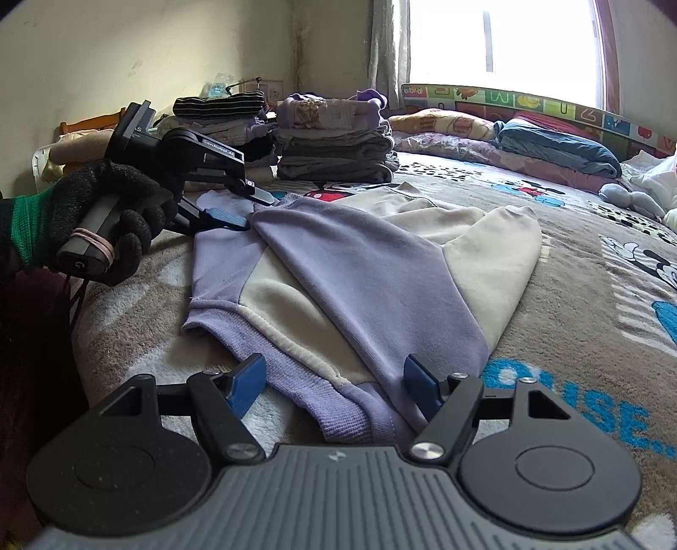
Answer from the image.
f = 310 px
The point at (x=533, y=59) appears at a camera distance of 115 cm.
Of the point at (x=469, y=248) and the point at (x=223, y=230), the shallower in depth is the point at (x=469, y=248).
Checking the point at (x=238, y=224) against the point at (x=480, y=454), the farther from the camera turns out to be the point at (x=238, y=224).
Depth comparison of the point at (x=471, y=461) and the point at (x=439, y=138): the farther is the point at (x=439, y=138).
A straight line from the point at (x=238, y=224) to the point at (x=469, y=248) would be 23 cm long.
